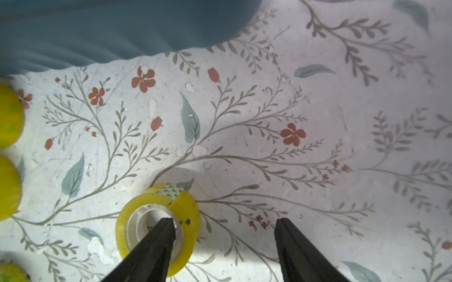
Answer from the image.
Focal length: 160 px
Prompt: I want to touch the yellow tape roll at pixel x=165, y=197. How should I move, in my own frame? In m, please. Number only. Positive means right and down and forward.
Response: [-0.035, -0.017, 0.007]

